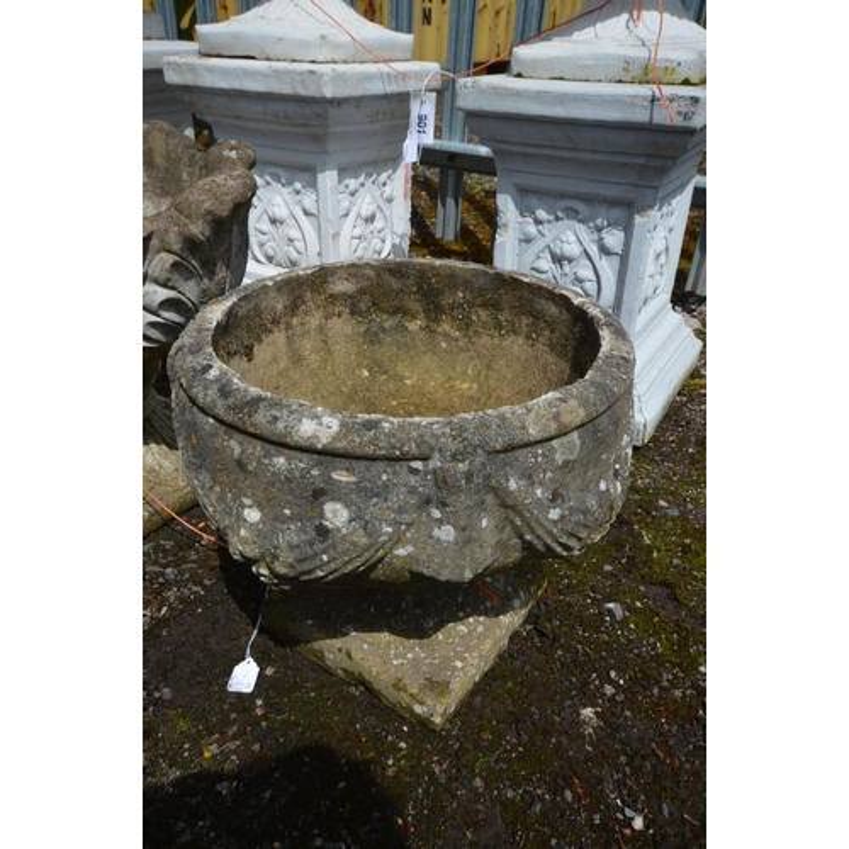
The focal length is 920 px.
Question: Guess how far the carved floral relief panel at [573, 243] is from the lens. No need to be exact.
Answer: about 1.6 meters

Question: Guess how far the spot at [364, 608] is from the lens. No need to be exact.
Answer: about 1.2 meters

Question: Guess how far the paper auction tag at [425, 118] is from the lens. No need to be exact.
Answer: about 1.6 meters

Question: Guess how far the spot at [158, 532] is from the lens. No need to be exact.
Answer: about 1.4 meters

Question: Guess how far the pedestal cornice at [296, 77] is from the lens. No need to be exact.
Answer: about 1.5 meters

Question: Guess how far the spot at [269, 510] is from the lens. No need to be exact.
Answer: about 1.0 meters

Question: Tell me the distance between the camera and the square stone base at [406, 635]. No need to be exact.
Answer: about 1.2 meters

